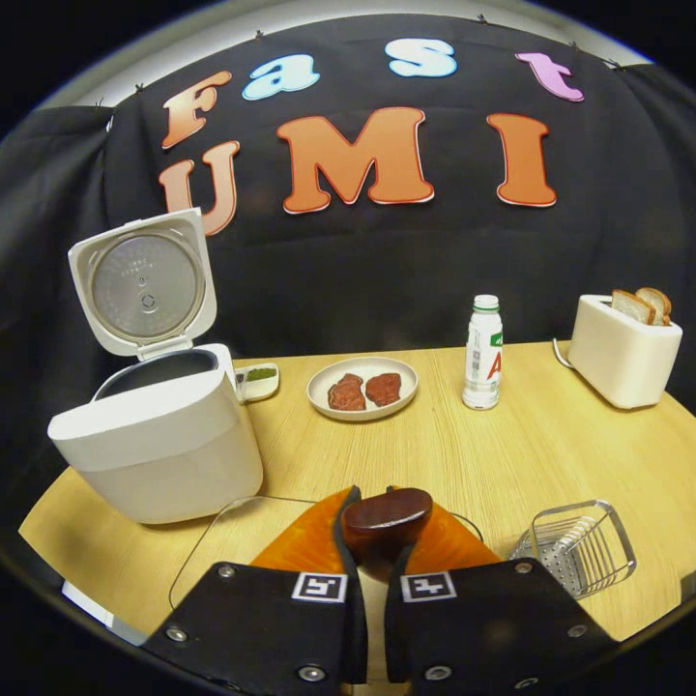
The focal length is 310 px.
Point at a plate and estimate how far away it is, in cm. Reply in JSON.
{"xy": [365, 368], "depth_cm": 60.6}
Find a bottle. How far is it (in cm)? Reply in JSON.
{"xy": [481, 373], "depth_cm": 41.7}
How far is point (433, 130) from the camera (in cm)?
50.9
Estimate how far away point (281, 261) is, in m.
0.696
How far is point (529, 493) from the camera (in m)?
0.271
